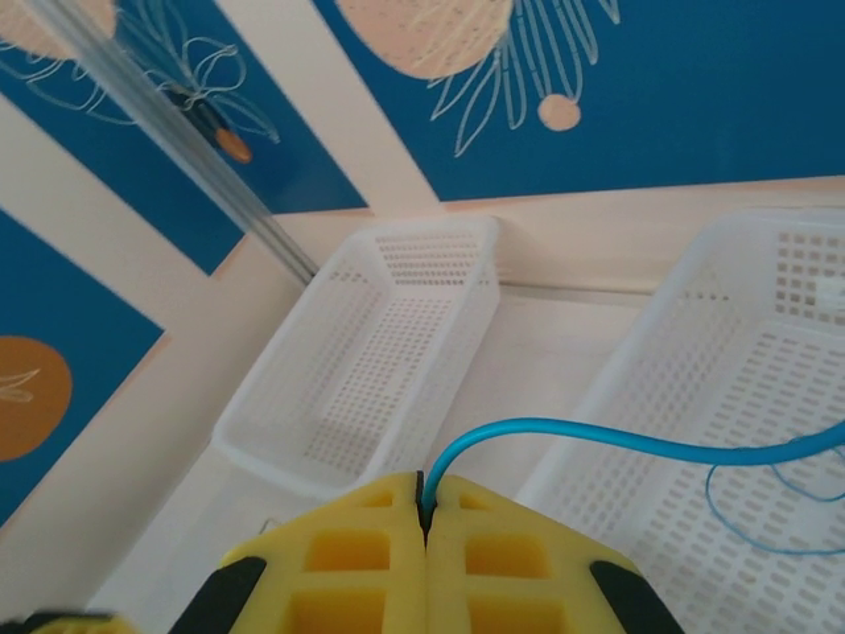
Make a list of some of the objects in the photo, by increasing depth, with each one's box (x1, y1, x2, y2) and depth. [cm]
white plastic basket: [519, 210, 845, 634]; 44.1 cm
white plastic basket: [213, 218, 499, 499]; 67.2 cm

